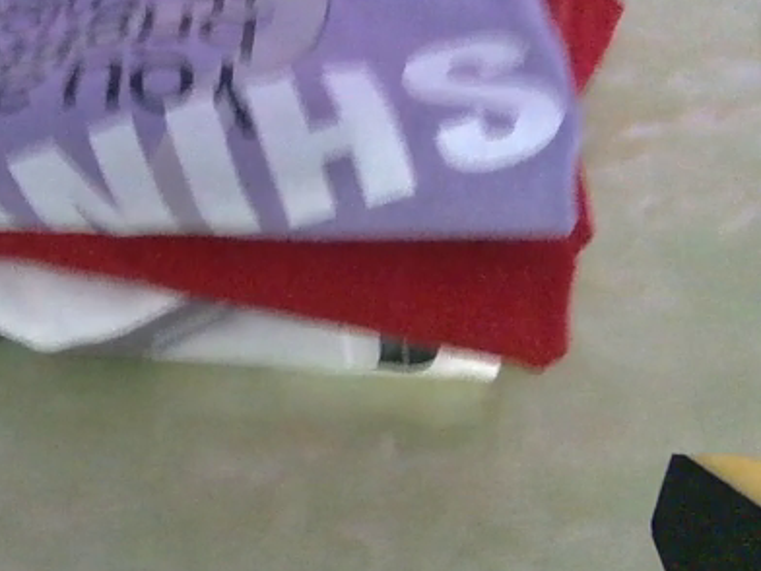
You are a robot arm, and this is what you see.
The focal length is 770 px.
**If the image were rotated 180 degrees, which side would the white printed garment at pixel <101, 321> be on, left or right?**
right

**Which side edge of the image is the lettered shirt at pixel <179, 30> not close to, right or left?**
right

